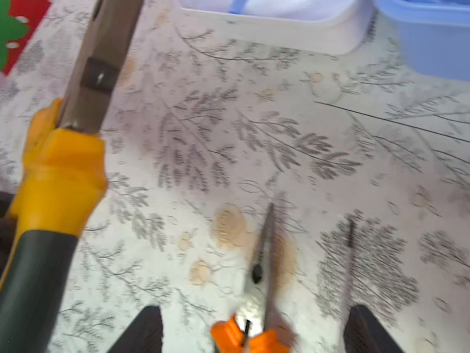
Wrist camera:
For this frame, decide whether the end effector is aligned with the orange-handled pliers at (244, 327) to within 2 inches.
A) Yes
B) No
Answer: B)
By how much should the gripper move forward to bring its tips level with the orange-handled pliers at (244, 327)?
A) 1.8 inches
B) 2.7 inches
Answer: B)
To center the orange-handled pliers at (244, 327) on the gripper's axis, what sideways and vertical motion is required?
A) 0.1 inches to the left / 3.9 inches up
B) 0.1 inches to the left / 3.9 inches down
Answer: B)
